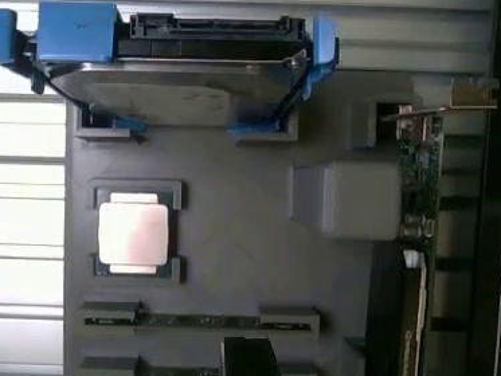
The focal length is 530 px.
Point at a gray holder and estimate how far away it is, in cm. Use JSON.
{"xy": [230, 262], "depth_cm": 33.3}
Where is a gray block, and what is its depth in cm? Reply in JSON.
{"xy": [349, 200], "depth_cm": 19.3}
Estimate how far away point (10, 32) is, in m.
0.177
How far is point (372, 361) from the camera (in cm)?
29.4
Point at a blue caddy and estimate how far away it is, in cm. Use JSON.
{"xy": [79, 26], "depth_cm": 17.8}
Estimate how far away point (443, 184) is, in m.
0.338
